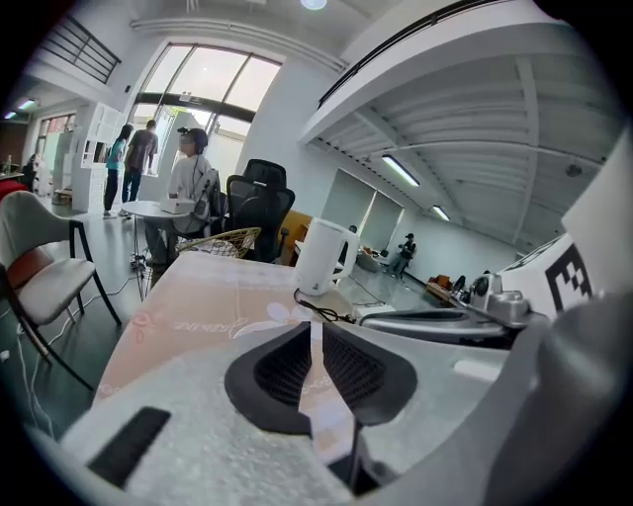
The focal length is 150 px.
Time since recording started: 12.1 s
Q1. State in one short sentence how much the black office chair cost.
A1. I can't tell from the photo how much the black office chair cost.

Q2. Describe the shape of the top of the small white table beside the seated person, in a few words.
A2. Round and flat

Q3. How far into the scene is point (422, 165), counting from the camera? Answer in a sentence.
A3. The depth is 2.46 m.

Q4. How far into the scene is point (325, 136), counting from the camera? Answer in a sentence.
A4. That's 3.13 m.

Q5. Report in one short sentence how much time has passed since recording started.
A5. 12.1 s have passed since recording started.

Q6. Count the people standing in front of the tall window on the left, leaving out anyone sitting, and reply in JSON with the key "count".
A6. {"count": 2}

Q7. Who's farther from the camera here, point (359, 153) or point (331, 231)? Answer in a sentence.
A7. The farther one is point (359, 153).

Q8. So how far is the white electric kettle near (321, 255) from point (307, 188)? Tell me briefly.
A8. Looks like 3.62 m.

